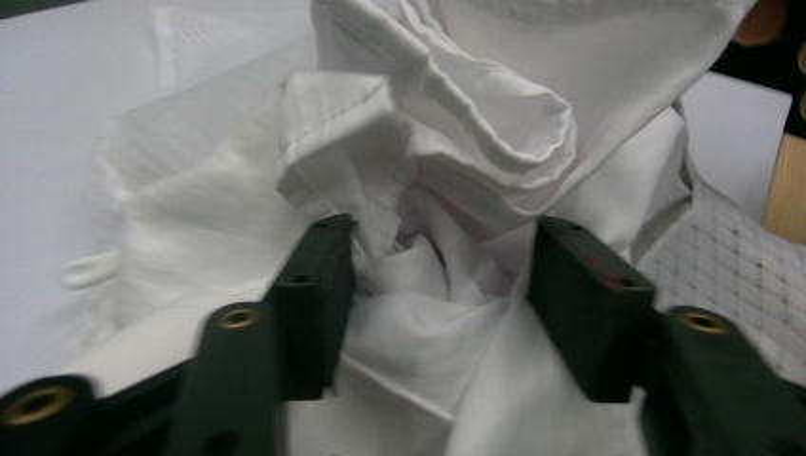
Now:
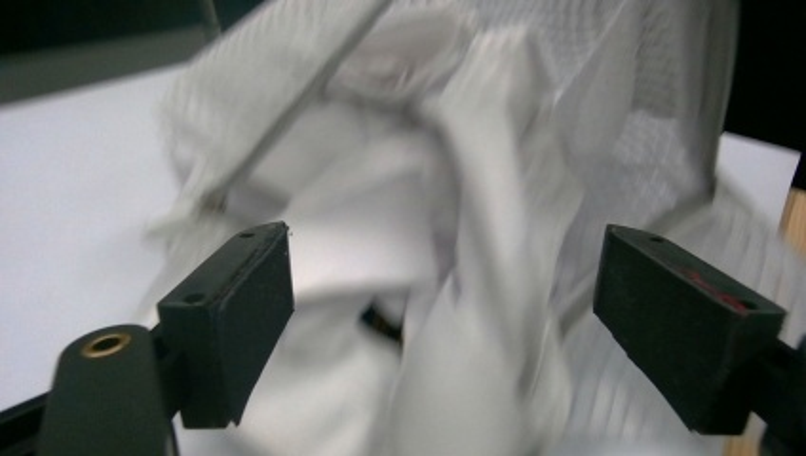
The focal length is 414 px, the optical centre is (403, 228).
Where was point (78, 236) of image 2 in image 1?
[49, 204]
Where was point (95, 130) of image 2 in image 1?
[50, 81]
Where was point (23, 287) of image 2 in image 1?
out of view
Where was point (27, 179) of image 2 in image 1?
out of view
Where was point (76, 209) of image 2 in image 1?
[42, 174]
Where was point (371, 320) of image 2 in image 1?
moved
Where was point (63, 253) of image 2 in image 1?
[34, 223]
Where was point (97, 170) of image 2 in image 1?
[60, 128]
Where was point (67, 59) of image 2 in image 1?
out of view
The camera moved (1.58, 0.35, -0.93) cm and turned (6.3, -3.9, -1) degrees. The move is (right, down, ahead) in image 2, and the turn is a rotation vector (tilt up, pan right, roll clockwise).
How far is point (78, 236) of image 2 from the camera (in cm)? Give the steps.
Same point in image 1: (49, 204)
Lens distortion: small
Without the rotation = (49, 204) rotated by (-6.3, 3.9, 1) degrees = (96, 244)
Shift in x = 96 − 78 = 18 px
Pixels from centre = 96 − 403 = -307 px
Depth = (focal length × move right − pixels from centre × move ahead) / shift = (414 × 1.58 − (-307) × (-0.93)) / 18 = (654.12 − 285.51) / 18 = 368.61 / 18 = 20.5 cm
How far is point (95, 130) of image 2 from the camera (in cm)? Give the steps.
Same point in image 1: (50, 81)
Lens distortion: small
Without the rotation = (50, 81) rotated by (-6.3, 3.9, 1) degrees = (108, 131)
Shift in x = 108 − 95 = 13 px
Pixels from centre = 108 − 403 = -295 px
Depth = (focal length × move right − pixels from centre × move ahead) / shift = (414 × 1.58 − (-295) × (-0.93)) / 13 = (654.12 − 274.35) / 13 = 379.77 / 13 = 29.2 cm
